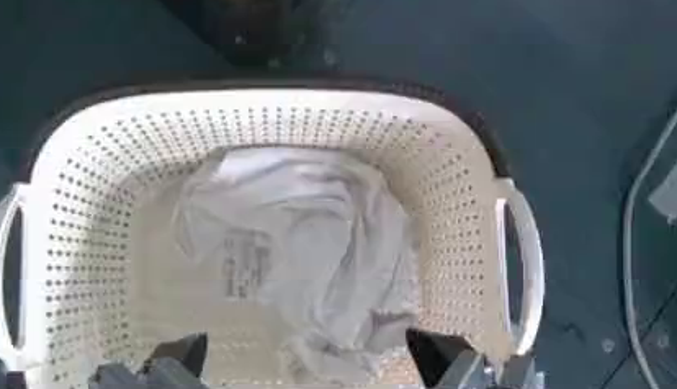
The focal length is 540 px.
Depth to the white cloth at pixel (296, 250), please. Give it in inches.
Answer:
21 inches from the camera.
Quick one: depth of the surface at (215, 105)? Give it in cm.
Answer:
Close to 41 centimeters.
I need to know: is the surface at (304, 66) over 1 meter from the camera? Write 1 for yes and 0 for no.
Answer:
0
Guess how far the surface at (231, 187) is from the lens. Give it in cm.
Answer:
That's 52 centimeters.
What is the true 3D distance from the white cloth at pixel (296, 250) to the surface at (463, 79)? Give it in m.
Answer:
Around 0.25 meters, point to point.
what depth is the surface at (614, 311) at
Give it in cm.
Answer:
I'd say 58 centimeters.
